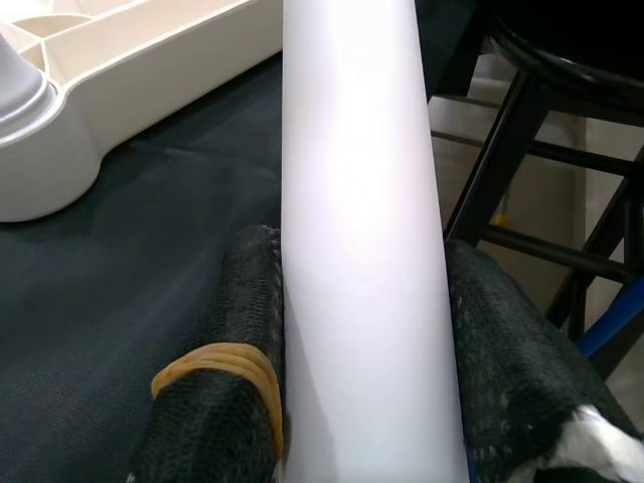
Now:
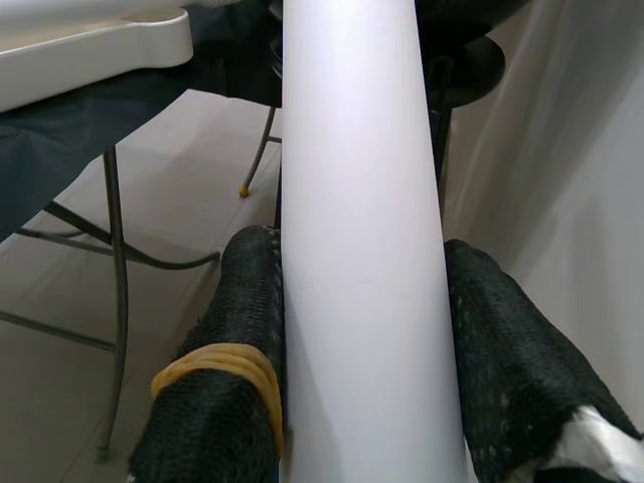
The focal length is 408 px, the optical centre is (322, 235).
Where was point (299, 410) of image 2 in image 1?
moved
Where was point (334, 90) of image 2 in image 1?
moved
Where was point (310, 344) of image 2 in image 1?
moved
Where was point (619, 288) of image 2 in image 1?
out of view
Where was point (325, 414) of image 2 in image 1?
moved
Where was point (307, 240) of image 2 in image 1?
moved
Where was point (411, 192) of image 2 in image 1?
moved
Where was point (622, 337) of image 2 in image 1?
out of view
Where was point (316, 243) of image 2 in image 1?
moved
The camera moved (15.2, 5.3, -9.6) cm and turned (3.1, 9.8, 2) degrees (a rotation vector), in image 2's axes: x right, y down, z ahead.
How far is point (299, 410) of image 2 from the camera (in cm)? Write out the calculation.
Same point in image 1: it moved, so can't triangulate
Estimated depth ≈ 7.0 cm
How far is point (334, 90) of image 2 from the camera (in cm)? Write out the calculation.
Same point in image 1: it moved, so can't triangulate
Estimated depth ≈ 8.6 cm
